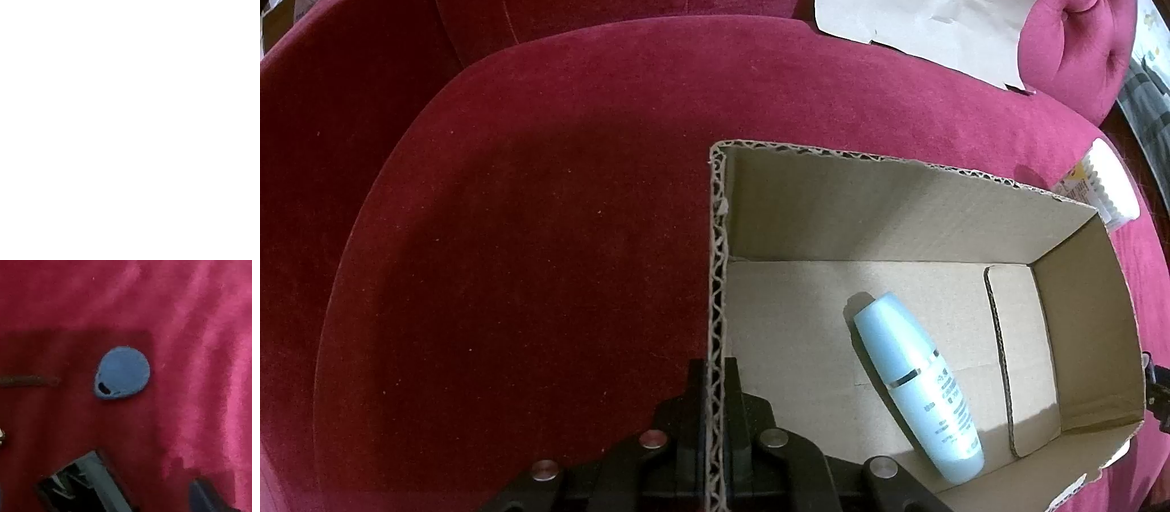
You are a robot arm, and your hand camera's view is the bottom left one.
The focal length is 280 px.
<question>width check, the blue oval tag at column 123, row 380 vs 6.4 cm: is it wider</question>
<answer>No</answer>
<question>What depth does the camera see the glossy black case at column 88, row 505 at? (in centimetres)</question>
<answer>About 10.6 cm</answer>
